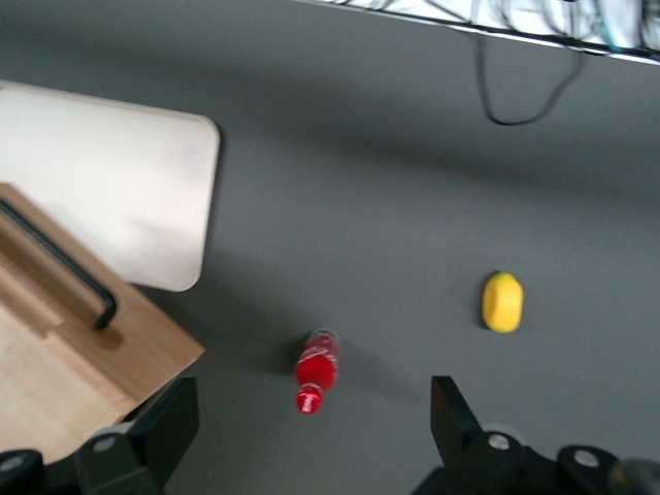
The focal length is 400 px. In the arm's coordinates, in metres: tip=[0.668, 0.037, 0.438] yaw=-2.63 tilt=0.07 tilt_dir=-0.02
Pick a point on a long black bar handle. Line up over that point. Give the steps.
Long black bar handle: pixel (22, 222)
Spot straight below the gripper: (349, 255)
Error right in the image ~ -0.301 m
Error up in the image ~ 0.063 m
Image right, in the arm's axes = (cos(yaw), sin(yaw)) = (cos(-2.63), sin(-2.63)) = (-0.872, -0.490)
Image up, in the arm's axes = (-sin(yaw), cos(yaw)) = (0.490, -0.872)
Move = error right * image right + error up * image up = -0.301 * (-0.872, -0.490) + 0.063 * (0.490, -0.872) = (0.293, 0.093) m
Goal = tip + move = (0.668, 0.037) + (0.293, 0.093) = (0.961, 0.130) m
Length of the move = sqrt(0.293**2 + 0.093**2) = 0.307 m
Lined up to begin with (within 0.02 m)? 0.307 >= 0.02, so no
